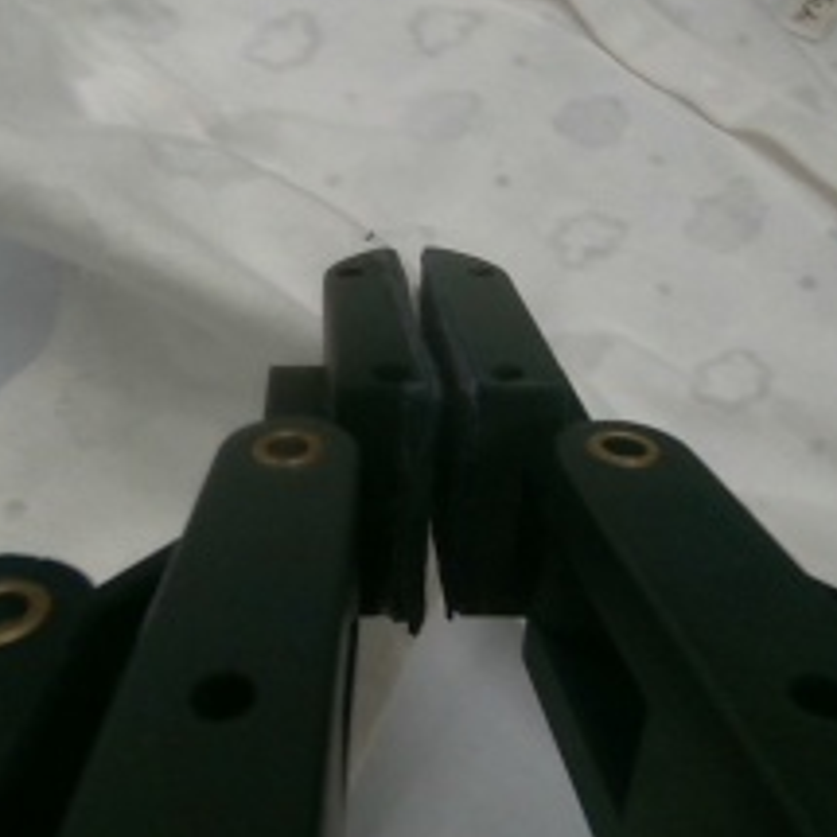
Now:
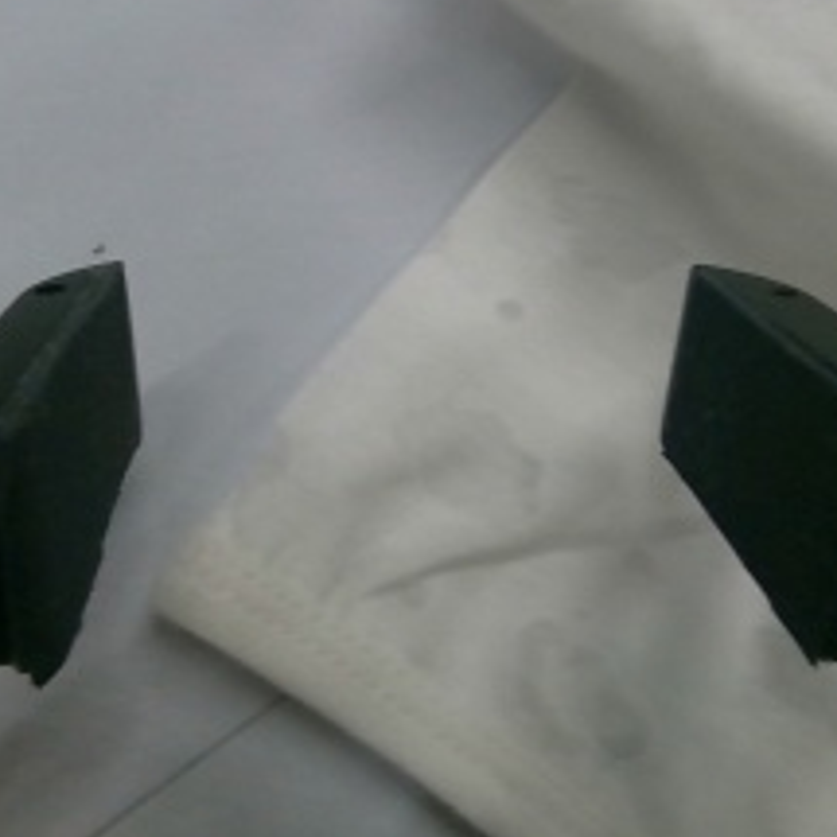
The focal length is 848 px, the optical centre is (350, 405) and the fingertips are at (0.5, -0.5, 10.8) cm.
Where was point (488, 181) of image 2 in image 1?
[1, 397]
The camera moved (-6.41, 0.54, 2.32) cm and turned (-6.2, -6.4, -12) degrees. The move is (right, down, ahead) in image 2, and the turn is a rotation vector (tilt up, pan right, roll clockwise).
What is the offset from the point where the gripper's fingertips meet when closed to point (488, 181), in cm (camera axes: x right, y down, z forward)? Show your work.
Same point in image 1: (1, 397)
Lens distortion: small
Without the rotation = (1, 397) rotated by (6.2, 6.4, 12) degrees = (122, 246)
Shift in x = 122 - 488 = -366 px
Pixels from centre = 122 - 350 = -228 px
Depth = (focal length * move right - pixels from centre * move ahead) / shift = (848 * (-6.41) - (-228) * 2.32) / (-366) = (-5435.68 - (-528.96)) / (-366) = -4906.72 / (-366) = 13.4 cm
Right of the camera = (x - centre x) * depth / focal length = (488 - 350) * 13.4 / 848 = 2.2 cm
Down from the camera = (y - centre y) * depth / focal length = (181 - 405) * 13.4 / 848 = -3.5 cm
From the fingertips = (right, down, depth) - fingertips = (2.2, -3.5, 13.4) - (0.5, -0.5, 10.8) = (1.7, -3.0, 2.6) cm
Between the fingers? no
